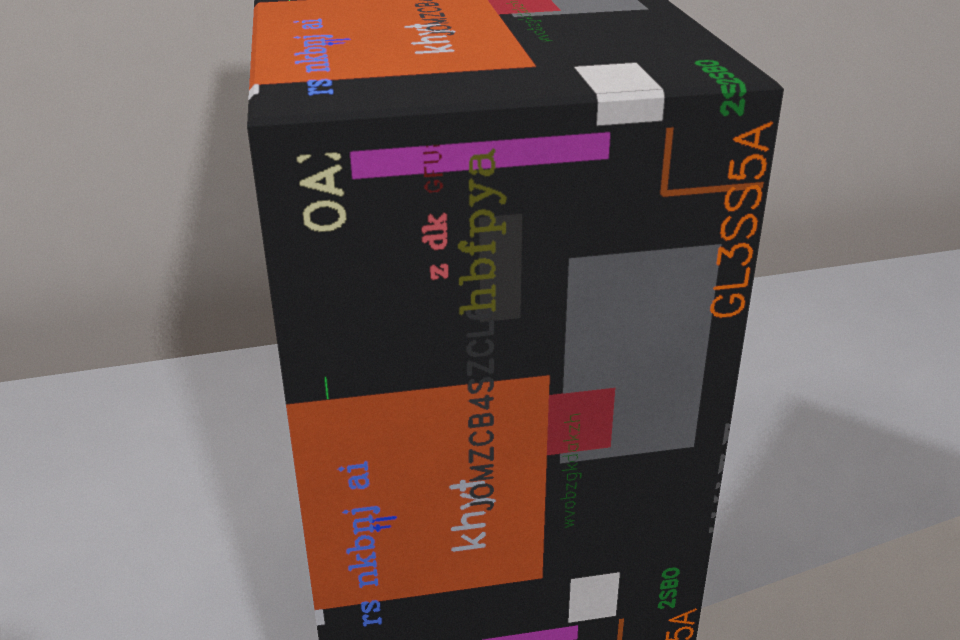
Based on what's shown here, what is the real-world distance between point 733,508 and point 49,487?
9.74 inches

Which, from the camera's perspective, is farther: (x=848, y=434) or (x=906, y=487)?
(x=848, y=434)

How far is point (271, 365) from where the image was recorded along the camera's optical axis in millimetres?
427

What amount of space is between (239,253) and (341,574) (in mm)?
321

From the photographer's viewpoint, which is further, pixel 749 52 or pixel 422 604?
pixel 749 52

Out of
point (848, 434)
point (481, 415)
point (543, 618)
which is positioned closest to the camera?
point (481, 415)

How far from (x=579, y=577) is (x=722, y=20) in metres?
0.354

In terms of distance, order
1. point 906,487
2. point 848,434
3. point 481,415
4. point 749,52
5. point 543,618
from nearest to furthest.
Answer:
point 481,415
point 543,618
point 906,487
point 848,434
point 749,52

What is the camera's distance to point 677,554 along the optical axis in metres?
0.170

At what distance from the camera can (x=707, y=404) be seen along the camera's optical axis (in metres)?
0.153

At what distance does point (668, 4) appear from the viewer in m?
0.160

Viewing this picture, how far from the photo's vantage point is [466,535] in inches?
6.26

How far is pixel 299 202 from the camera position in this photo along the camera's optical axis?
0.406 ft

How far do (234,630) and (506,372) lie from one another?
201mm

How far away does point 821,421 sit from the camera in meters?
0.391

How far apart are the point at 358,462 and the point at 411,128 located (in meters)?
0.053

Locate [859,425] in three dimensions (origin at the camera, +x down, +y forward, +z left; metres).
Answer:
(0.041, 0.389, -0.149)

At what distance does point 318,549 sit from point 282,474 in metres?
0.218

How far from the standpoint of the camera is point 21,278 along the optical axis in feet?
1.440

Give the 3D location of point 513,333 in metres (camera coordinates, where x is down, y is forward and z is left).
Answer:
(0.002, 0.140, -0.005)

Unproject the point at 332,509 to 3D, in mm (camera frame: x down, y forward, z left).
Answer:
(29, 151, 23)

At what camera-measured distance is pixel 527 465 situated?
0.503 ft

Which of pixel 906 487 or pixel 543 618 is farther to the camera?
pixel 906 487
